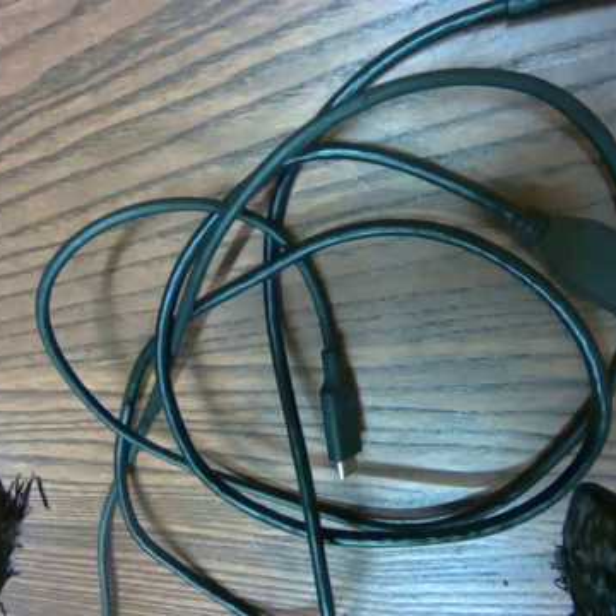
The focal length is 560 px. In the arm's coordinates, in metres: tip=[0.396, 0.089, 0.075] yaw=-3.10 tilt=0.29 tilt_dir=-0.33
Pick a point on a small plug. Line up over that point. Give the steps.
Small plug: at (343, 416)
Going straight down, the gripper lands at: (372, 338)
Gap right in the picture ≈ -0.007 m
Gap up in the picture ≈ -0.025 m
Picture right, in the arm's axes = (cos(yaw), sin(yaw)) = (cos(-3.10), sin(-3.10)) = (-0.999, -0.042)
Picture up, in the arm's axes = (-sin(yaw), cos(yaw)) = (0.042, -0.999)
Move = gap right × picture right + gap up × picture up = -0.007 × (-0.999, -0.042) + (-0.025) × (0.042, -0.999) = (0.006, 0.025) m
Target = tip + move = (0.396, 0.089) + (0.006, 0.025) = (0.402, 0.114) m
Distance to move = √(0.006² + 0.025²) = 0.026 m
Lined up before moving (within 0.02 m)? 0.026 ≥ 0.02, so no
